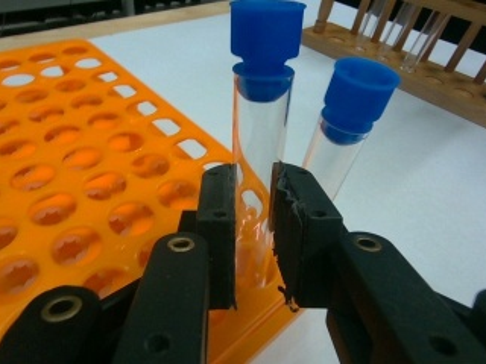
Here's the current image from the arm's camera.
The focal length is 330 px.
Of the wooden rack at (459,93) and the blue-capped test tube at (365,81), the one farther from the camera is the wooden rack.
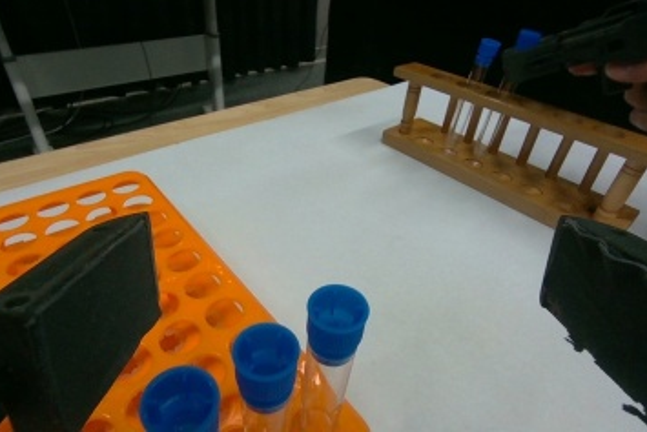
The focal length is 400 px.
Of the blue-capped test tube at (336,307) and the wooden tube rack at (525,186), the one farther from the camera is the wooden tube rack.
